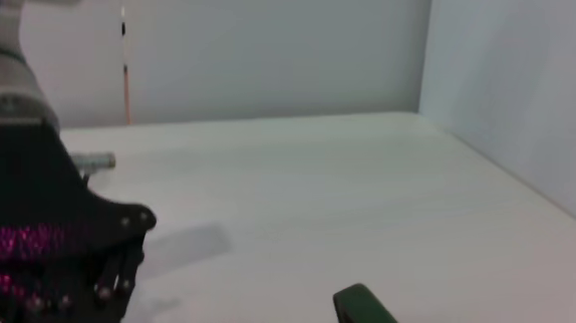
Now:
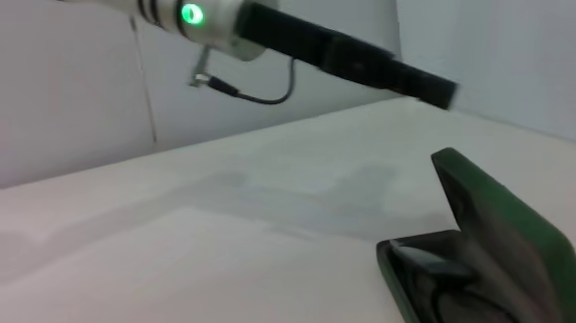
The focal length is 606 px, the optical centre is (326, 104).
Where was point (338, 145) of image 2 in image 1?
[325, 168]
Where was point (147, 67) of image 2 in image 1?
[128, 32]
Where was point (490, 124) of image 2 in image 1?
[504, 179]
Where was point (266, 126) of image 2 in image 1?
[255, 119]
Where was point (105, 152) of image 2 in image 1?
[66, 119]
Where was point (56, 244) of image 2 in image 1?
out of view
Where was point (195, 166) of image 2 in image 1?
[158, 159]
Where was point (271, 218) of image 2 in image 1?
[218, 264]
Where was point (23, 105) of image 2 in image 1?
out of view
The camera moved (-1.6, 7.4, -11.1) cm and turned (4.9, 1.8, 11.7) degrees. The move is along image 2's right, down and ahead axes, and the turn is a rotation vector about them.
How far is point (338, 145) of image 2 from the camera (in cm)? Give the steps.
Same point in image 1: (325, 168)
Lens distortion: small
Corrected for the turn = (325, 168) rotated by (-4.9, -1.8, -11.7) degrees = (324, 221)
Disparity in y = 221 − 145 = 76 px
Pixels from centre = 221 − 104 = 117 px
Depth = (focal length × move down − pixels from centre × move ahead) ÷ disparity = (606 × 7.4 − 117 × (-11.1)) ÷ 76 = (4484.4 − (-1298.7)) ÷ 76 = 5783.1 ÷ 76 = 76.1 cm
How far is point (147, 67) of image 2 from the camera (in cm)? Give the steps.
Same point in image 1: (128, 32)
Lens distortion: small
Corrected for the turn = (128, 32) rotated by (-4.9, -1.8, -11.7) degrees = (102, 127)
Disparity in y = 127 − 67 = 60 px
Pixels from centre = 127 − 104 = 23 px
Depth = (focal length × move down − pixels from centre × move ahead) ÷ disparity = (606 × 7.4 − 23 × (-11.1)) ÷ 60 = (4484.4 − (-255.3)) ÷ 60 = 4739.7 ÷ 60 = 79.0 cm
